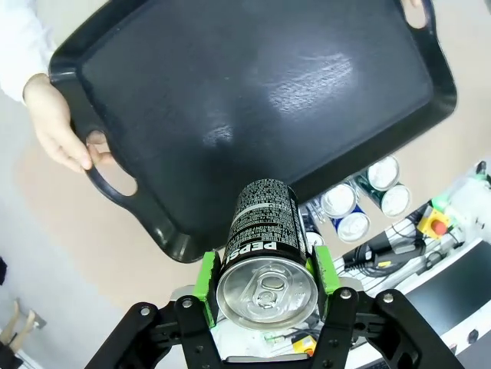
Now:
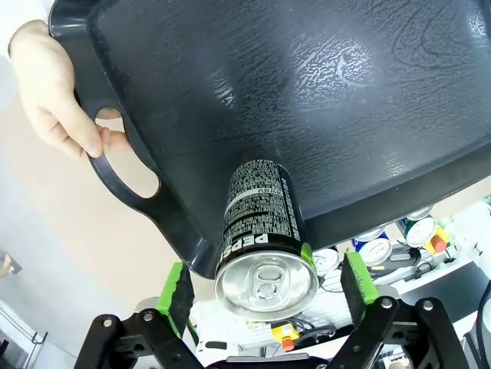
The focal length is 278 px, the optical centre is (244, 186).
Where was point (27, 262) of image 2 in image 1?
[51, 313]
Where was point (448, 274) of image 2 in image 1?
[459, 259]
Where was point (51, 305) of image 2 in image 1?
[79, 357]
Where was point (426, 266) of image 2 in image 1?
[436, 256]
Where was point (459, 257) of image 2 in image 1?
[467, 238]
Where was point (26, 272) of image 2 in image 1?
[51, 325]
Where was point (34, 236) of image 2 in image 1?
[56, 289]
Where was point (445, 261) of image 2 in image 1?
[454, 247]
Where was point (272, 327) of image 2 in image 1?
[293, 341]
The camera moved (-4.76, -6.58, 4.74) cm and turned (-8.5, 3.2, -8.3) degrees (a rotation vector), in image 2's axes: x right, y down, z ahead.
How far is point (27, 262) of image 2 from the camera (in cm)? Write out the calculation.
In image 1: (51, 313)
Lens distortion: too large to triangulate
Depth by eye ≈ 194.8 cm
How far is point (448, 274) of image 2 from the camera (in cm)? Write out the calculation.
In image 1: (459, 259)
Lens distortion: too large to triangulate
Depth by eye ≈ 70.1 cm
